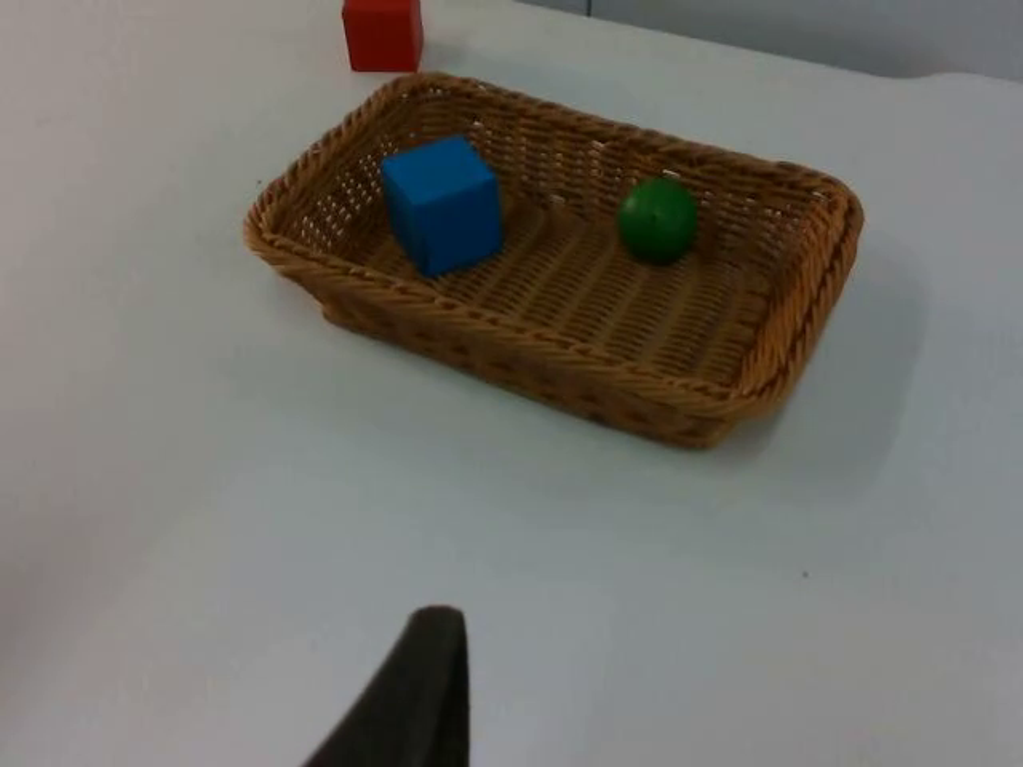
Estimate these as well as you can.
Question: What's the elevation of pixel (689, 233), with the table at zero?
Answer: 1.4 in

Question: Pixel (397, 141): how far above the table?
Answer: 1.5 in

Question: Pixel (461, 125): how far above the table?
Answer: 1.6 in

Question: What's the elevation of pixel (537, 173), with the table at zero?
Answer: 1.1 in

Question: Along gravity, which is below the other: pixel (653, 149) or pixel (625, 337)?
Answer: Pixel (625, 337)

